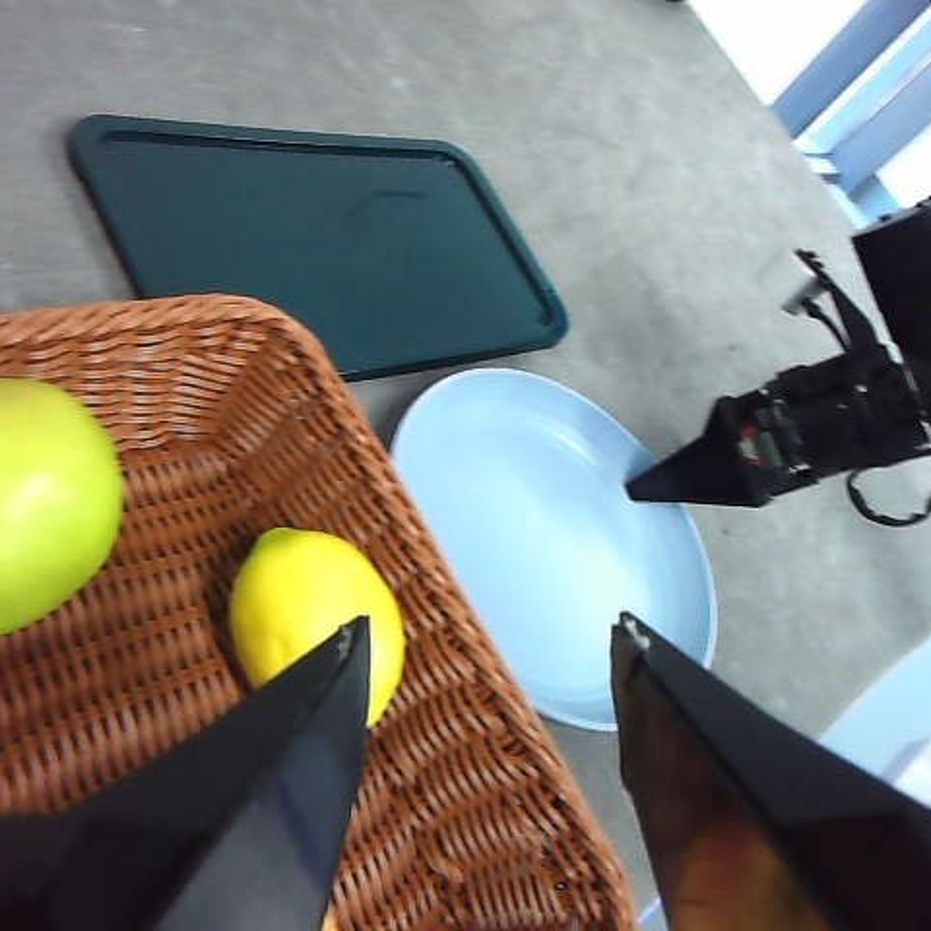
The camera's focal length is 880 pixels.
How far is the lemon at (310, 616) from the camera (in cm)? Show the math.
Real size ~ 6.5 cm
Edges: (231, 590), (404, 647)
Size in the image = sqrt((404 - 231)**2 + (647 - 590)**2) = 182 px
Depth = focal length * real size / size in the image = 880 * 6.5 / 182 = 31.4 cm
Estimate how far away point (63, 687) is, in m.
0.297
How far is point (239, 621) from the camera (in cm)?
31.2
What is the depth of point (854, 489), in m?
0.673
